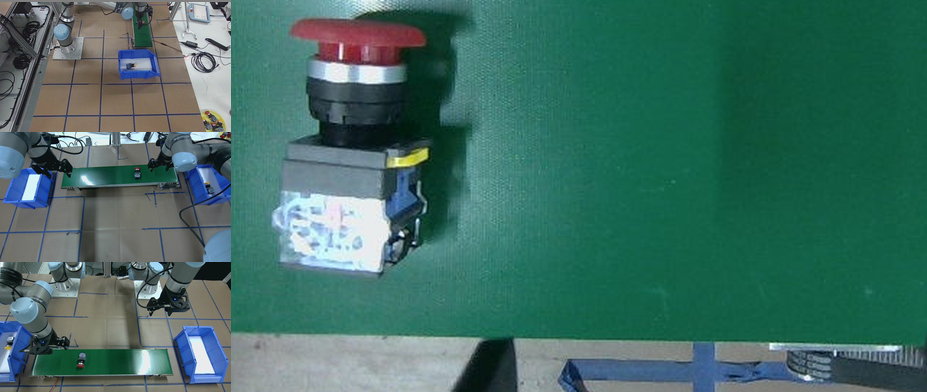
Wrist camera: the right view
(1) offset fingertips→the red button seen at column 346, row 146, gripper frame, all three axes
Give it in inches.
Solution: About 4.4 in left, 1.6 in up and 2.2 in forward.
